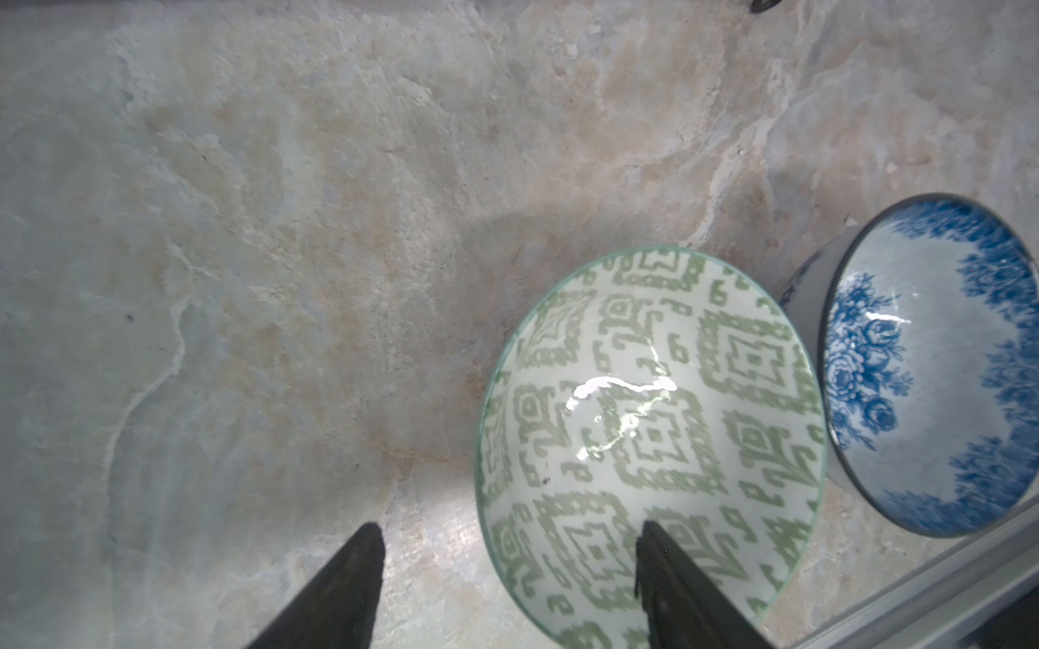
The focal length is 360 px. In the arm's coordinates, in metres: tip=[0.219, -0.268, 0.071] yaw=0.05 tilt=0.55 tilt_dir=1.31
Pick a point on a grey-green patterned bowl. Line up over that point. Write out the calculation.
Grey-green patterned bowl: pixel (655, 402)
Where the gripper would land: (501, 525)
Error right in the picture ≈ 0.075 m
Error up in the picture ≈ 0.026 m
Picture right, in the arm's axes = (cos(yaw), sin(yaw)) = (cos(0.05), sin(0.05)) = (0.999, 0.050)
Picture up, in the arm's axes = (-sin(yaw), cos(yaw)) = (-0.050, 0.999)
Move = error right × picture right + error up × picture up = 0.075 × (0.999, 0.050) + 0.026 × (-0.050, 0.999) = (0.074, 0.030) m
Target = tip + move = (0.219, -0.268) + (0.074, 0.030) = (0.293, -0.238) m
Distance to move = √(0.074² + 0.030²) = 0.080 m
Lined up to begin with (within 0.02 m)? 0.080 ≥ 0.02, so no
